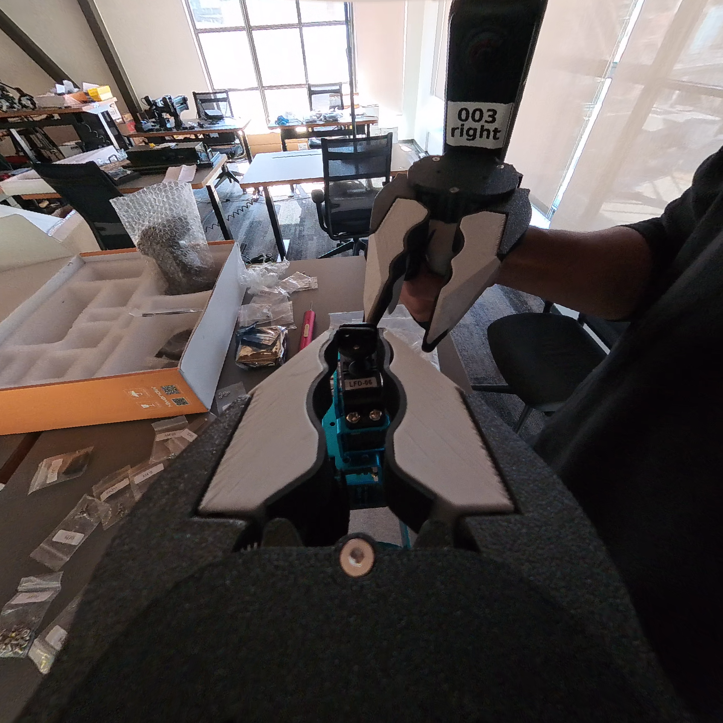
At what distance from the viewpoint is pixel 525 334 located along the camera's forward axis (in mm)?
1359

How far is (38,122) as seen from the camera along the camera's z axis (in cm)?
330.4

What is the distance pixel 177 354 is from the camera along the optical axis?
17.02 inches

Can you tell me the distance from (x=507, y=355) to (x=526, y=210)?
4.029 ft

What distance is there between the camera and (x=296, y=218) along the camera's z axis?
136.17 inches

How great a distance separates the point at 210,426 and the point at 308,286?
0.546 meters

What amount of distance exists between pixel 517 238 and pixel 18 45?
25.183 feet

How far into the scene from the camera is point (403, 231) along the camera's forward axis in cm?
17.8

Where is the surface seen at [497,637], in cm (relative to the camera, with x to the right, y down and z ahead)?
(1.9, 3.9, 4.3)

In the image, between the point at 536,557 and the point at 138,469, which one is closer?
the point at 536,557

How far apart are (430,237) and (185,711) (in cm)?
23.1

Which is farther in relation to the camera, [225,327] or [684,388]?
[225,327]

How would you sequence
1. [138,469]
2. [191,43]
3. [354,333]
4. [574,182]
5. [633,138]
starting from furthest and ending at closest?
1. [191,43]
2. [574,182]
3. [633,138]
4. [138,469]
5. [354,333]

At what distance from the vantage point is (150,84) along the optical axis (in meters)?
4.676

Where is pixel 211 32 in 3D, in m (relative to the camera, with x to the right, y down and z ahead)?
(-2.146, -4.715, 4.348)

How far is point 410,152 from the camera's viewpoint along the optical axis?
194.33 inches

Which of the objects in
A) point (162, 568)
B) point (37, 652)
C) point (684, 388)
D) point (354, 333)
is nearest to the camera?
point (162, 568)

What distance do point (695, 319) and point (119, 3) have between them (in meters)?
7.051

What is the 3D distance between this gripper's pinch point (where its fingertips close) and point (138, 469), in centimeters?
36.4

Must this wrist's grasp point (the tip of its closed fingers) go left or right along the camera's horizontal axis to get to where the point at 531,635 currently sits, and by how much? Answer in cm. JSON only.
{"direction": "right", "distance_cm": 2.4}

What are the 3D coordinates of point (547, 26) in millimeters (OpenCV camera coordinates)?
(1263, -2270, 2058)

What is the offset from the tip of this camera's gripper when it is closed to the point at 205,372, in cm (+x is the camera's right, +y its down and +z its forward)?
(-21.0, 3.0, 25.4)

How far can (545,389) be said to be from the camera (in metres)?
1.152

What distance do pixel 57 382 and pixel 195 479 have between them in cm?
41.2

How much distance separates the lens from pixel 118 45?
435.2 cm

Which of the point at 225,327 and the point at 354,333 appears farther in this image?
the point at 225,327

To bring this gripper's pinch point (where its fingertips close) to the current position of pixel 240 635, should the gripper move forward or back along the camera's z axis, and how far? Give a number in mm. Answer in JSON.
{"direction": "back", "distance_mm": 110}
